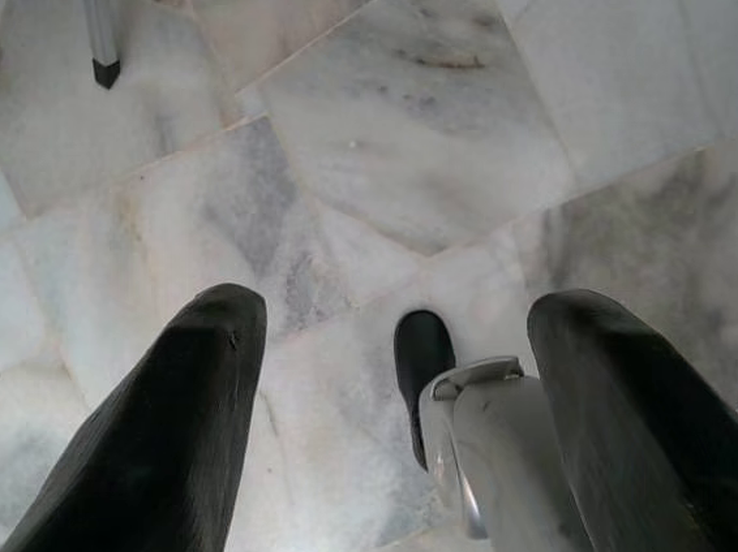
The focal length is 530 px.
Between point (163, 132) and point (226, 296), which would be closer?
point (226, 296)

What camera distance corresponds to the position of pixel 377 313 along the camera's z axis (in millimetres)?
640

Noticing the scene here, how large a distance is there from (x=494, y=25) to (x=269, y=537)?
2.231 ft

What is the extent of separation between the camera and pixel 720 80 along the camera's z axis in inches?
25.21

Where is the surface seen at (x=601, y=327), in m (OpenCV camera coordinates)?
(0.035, 0.008, 0.080)

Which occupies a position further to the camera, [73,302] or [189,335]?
[73,302]

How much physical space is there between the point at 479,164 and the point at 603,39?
0.705 feet

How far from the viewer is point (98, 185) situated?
0.650m

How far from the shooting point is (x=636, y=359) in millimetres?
71

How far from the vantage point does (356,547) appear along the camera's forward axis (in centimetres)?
63.4

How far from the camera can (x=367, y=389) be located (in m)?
0.637

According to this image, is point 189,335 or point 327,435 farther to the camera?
point 327,435

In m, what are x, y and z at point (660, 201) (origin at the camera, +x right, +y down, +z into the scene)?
(0.352, -0.090, 0.639)

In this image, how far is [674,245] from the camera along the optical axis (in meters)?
0.638

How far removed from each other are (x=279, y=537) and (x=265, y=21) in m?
0.630

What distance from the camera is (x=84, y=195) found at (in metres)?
0.651

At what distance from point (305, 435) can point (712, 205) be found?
565mm

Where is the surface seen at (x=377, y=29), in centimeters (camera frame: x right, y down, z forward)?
(1.0, -30.1, 64.4)

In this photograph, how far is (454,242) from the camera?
64.0 cm

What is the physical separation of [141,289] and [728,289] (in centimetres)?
71.4

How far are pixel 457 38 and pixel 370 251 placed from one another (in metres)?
0.281
